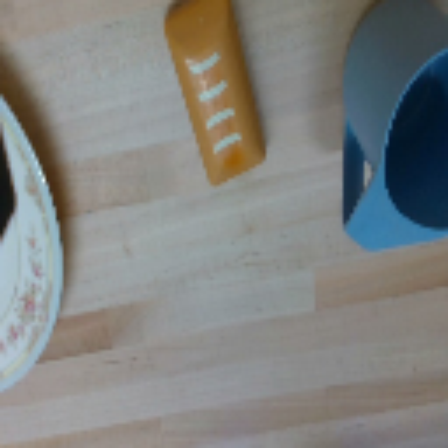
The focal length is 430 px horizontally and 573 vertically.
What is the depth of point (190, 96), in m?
0.295
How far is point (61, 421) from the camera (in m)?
0.435
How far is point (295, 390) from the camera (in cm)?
42.1
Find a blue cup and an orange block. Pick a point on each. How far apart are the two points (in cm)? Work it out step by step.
Blue cup: at (400, 131), depth: about 31.9 cm
Orange block: at (218, 96), depth: about 29.4 cm
Offset across the image: about 13.4 cm
Depth offset = 31.9 - 29.4 = 2.5 cm
Distance = sqrt(offset across the image^2 + depth offset^2) = sqrt(13.4^2 + 2.5^2) = 13.6 cm
